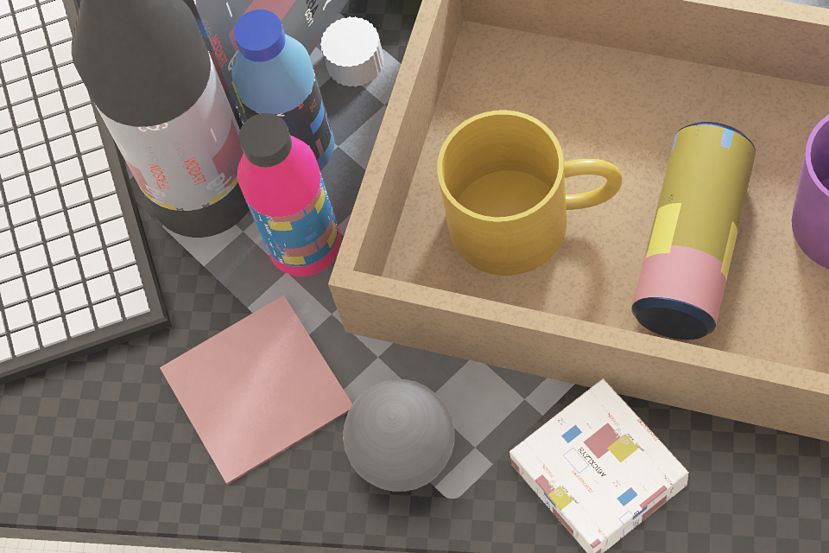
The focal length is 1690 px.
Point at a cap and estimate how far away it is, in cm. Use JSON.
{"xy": [352, 51], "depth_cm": 116.5}
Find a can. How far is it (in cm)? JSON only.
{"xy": [694, 231], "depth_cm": 104.7}
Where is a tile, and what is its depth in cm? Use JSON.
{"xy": [256, 389], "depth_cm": 109.1}
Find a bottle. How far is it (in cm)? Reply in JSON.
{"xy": [280, 81], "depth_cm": 105.8}
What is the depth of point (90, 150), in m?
1.168
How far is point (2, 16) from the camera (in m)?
1.224
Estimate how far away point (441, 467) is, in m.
1.023
